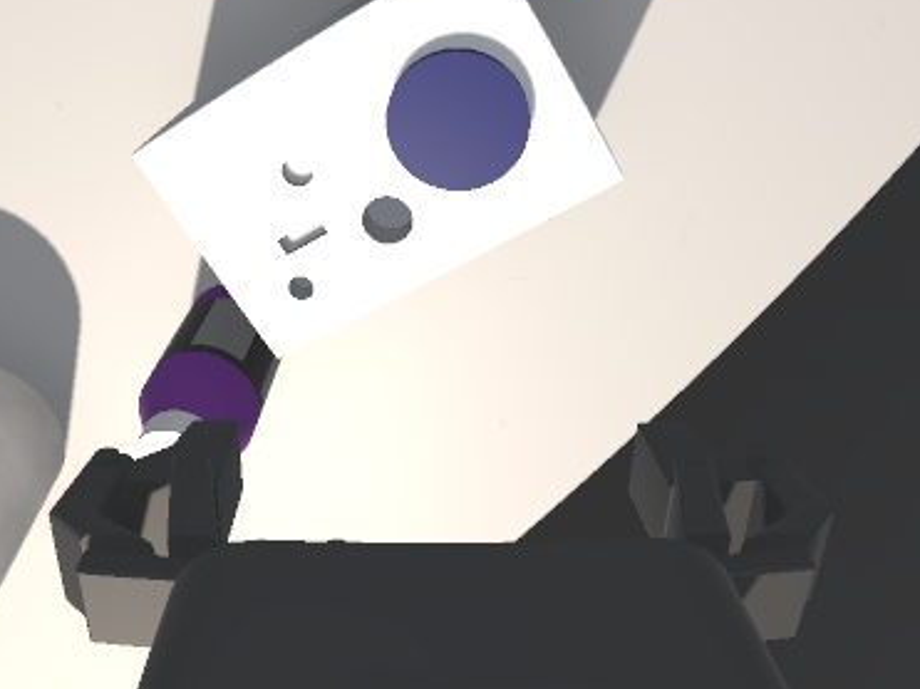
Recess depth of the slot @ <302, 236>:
0.2 inches
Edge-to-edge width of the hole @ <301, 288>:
0.4 inches
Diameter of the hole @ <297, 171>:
0.4 inches
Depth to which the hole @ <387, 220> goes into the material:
0.6 inches
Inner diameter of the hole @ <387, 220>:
0.7 inches
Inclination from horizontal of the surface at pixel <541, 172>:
0°
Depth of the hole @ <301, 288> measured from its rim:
0.4 inches
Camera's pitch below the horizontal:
61°
